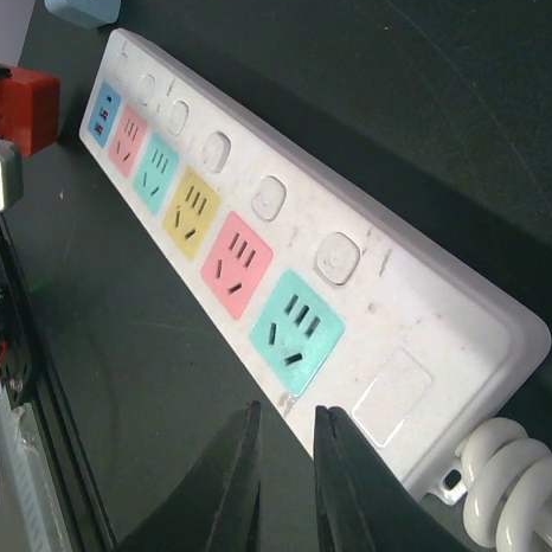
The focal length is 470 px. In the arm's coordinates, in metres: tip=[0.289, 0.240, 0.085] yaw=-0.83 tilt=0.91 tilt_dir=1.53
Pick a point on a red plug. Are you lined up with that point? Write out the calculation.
Red plug: pixel (23, 101)
Where the gripper would land, going straight down: (405, 403)
Offset right in the image ≈ -0.306 m
Offset up in the image ≈ 0.199 m
Image right, in the arm's axes = (cos(yaw), sin(yaw)) = (cos(-0.83), sin(-0.83)) = (0.675, -0.738)
Image up, in the arm's axes = (-sin(yaw), cos(yaw)) = (0.738, 0.675)
Move = offset right * image right + offset up * image up = -0.306 * (0.675, -0.738) + 0.199 * (0.738, 0.675) = (-0.060, 0.360) m
Target = tip + move = (0.289, 0.240) + (-0.060, 0.360) = (0.229, 0.600) m
Length of the move = sqrt((-0.060)^2 + 0.360^2) = 0.365 m
Lined up (within 0.02 m)? 0.365 >= 0.02, so no
